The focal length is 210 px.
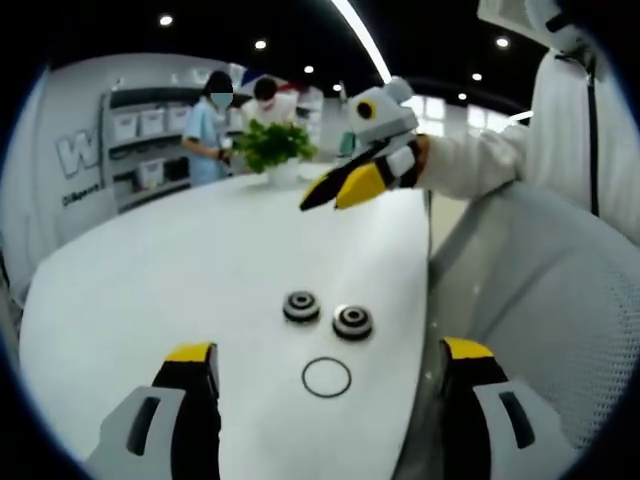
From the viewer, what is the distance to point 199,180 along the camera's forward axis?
1.41 m

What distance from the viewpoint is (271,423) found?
4.67 inches

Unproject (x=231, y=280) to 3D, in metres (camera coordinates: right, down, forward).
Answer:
(-0.137, 0.051, 0.289)

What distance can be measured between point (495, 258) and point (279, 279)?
0.975ft

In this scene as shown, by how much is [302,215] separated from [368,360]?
0.43 metres

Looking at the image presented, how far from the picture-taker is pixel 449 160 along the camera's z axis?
244 mm

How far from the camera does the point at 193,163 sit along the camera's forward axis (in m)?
1.36

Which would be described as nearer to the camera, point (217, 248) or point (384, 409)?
point (384, 409)

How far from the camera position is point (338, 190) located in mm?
216

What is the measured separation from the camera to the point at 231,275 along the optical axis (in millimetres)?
300

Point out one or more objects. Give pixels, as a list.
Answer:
- ring (327,376)

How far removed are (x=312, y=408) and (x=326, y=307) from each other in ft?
0.42

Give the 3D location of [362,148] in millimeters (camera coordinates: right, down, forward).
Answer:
(49, -125, 251)

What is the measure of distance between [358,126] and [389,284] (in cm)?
21.7

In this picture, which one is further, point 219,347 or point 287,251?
point 287,251

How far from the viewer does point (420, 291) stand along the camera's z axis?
0.27 metres

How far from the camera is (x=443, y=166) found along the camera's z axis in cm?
24.8

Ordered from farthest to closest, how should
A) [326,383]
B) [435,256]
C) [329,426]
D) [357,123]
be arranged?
1. [435,256]
2. [357,123]
3. [326,383]
4. [329,426]
